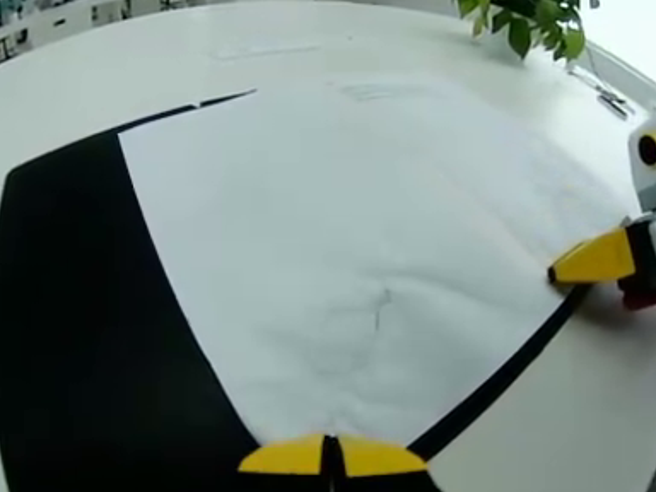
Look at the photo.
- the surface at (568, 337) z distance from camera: 16.3 centimetres.
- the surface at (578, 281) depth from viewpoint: 16.2 centimetres.
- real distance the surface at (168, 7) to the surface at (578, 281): 538.8 centimetres.
